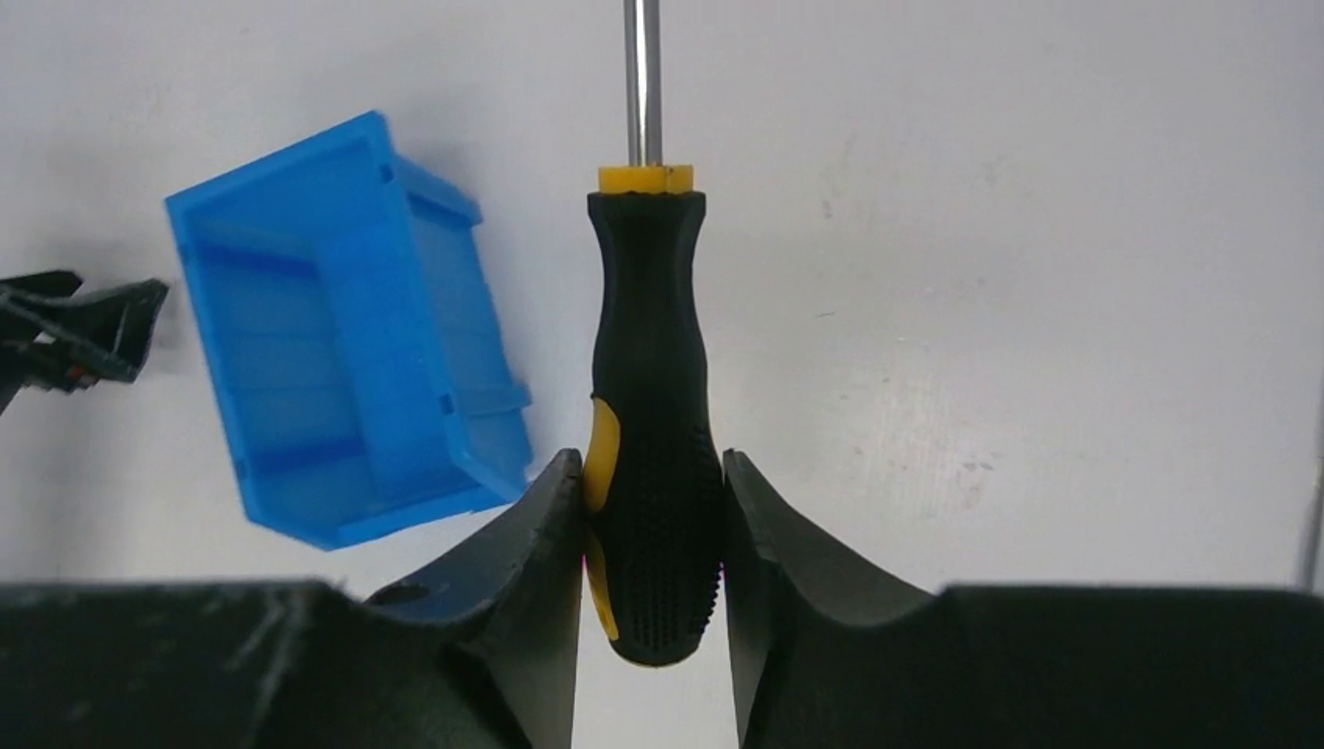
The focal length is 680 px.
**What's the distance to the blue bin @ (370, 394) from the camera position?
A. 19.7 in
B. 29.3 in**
A

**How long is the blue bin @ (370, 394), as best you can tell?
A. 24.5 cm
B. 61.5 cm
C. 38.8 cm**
A

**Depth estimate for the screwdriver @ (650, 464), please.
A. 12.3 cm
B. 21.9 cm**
A

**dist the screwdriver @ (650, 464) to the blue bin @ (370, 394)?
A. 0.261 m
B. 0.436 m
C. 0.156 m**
B

